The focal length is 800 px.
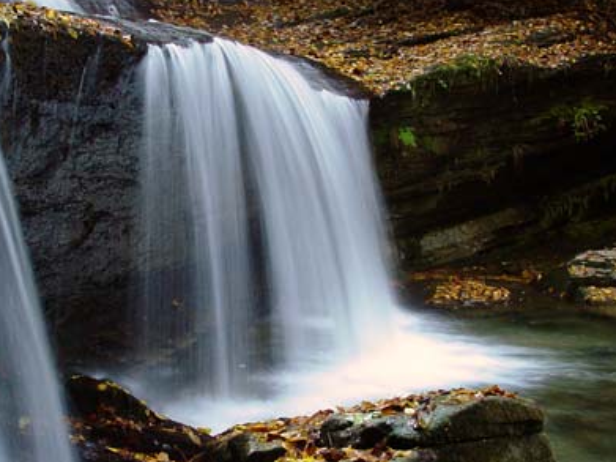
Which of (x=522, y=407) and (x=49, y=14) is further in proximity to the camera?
(x=49, y=14)

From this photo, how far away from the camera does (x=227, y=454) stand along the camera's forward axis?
16.6ft

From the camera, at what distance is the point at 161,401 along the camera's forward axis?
24.9ft

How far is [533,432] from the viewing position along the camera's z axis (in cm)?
464

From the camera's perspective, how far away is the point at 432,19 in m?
13.7

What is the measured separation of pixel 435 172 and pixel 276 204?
308 cm

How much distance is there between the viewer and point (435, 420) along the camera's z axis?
439 centimetres

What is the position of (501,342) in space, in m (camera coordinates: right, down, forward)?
(2.24, 1.31, 9.46)

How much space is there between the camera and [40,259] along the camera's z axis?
6.98 m

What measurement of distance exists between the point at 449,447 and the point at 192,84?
208 inches

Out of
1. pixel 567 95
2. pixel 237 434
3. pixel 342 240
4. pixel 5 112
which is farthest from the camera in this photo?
pixel 567 95

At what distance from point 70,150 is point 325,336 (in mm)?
3874

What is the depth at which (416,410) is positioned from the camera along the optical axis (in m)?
4.61

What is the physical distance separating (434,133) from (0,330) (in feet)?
23.4

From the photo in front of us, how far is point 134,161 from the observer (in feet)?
25.5

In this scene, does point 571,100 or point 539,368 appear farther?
point 571,100

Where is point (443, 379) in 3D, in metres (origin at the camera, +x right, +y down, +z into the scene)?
(1.42, 1.56, 8.47)

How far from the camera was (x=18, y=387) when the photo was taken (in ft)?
19.3

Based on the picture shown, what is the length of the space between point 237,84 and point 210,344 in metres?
2.94

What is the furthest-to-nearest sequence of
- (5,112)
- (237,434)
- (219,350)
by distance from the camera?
(219,350) → (5,112) → (237,434)

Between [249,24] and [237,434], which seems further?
[249,24]

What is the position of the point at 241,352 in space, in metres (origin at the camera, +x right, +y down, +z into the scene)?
(-0.72, 1.33, 8.62)

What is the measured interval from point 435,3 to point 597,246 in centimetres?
488
